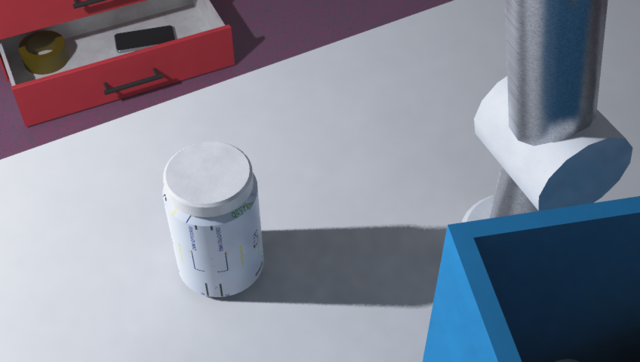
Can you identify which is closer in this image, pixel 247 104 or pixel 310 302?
pixel 310 302

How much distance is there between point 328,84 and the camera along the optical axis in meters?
0.863

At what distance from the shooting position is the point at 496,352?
40.5 centimetres

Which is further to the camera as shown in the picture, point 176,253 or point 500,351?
point 176,253

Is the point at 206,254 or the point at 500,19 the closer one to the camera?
the point at 206,254

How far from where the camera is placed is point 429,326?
1.749ft

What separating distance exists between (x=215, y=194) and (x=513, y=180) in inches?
8.59

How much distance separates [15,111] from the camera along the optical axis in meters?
1.937

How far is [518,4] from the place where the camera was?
47.7 centimetres

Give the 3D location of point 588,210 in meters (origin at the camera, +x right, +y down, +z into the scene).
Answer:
(0.149, 0.016, 0.464)

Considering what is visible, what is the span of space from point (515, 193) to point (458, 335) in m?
0.183

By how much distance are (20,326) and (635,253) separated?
46.8cm

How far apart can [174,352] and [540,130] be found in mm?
325

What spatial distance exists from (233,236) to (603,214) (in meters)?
0.279

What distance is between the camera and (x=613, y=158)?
575 mm

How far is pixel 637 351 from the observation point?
0.593m

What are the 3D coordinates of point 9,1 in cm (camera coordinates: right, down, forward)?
(-68.7, -39.8, 185.0)

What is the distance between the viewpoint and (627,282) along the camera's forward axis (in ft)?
1.700

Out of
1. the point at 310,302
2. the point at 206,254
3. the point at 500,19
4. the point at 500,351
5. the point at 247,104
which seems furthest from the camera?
the point at 500,19

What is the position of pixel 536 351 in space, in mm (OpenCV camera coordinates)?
(147, 116, 565)

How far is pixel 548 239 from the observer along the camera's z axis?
466 millimetres

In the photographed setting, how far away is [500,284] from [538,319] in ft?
0.190

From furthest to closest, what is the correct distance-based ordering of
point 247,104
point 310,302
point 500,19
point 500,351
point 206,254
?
point 500,19 > point 247,104 > point 310,302 > point 206,254 > point 500,351
